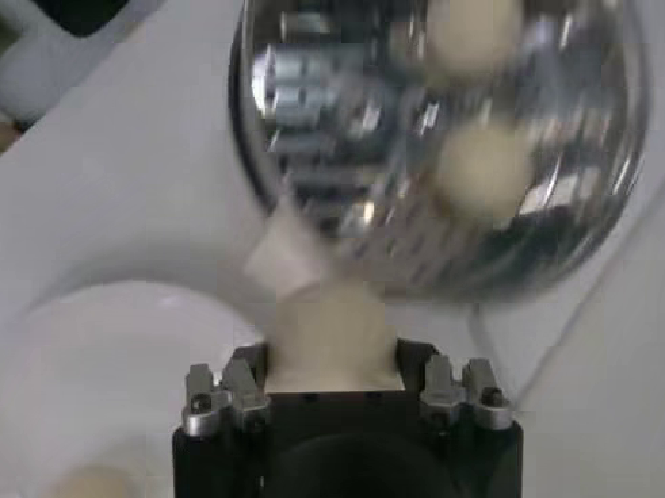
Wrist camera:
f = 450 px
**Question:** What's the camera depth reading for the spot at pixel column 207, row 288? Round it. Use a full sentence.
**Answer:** The spot at pixel column 207, row 288 has a depth from the camera of 45cm.

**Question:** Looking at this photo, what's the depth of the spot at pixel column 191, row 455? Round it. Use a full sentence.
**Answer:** The distance from the camera to the spot at pixel column 191, row 455 is 13cm.

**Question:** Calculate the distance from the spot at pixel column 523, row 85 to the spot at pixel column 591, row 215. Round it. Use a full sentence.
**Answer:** The vector from the spot at pixel column 523, row 85 to the spot at pixel column 591, row 215 has a length of 13cm.

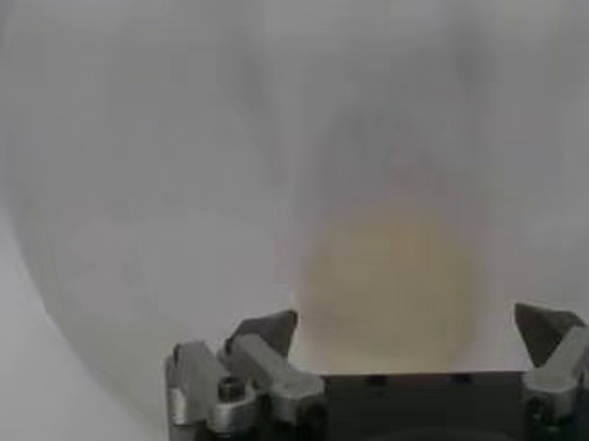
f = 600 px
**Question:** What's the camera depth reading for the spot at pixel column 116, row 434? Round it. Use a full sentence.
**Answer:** The spot at pixel column 116, row 434 has a depth from the camera of 29cm.

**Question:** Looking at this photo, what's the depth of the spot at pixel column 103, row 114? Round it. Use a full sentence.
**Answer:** The distance from the camera to the spot at pixel column 103, row 114 is 27cm.

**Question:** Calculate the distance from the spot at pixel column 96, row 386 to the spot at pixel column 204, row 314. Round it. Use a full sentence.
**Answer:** The vector from the spot at pixel column 96, row 386 to the spot at pixel column 204, row 314 has a length of 6cm.

